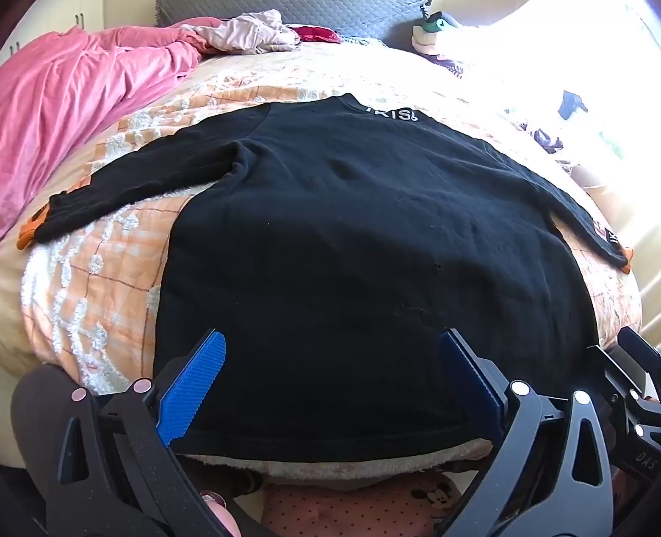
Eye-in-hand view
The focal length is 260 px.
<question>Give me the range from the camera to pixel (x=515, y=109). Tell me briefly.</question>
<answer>Its depth is about 48.9 inches.</answer>
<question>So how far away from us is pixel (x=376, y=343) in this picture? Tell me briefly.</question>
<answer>About 6.4 inches from the camera.</answer>
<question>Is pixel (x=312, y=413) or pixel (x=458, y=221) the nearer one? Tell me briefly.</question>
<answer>That's pixel (x=312, y=413).</answer>
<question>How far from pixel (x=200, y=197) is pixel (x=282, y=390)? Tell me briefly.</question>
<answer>Straight line: 6.1 inches.</answer>
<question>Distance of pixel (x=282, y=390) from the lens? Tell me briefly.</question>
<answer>It's roughly 5.6 inches from the lens.</answer>
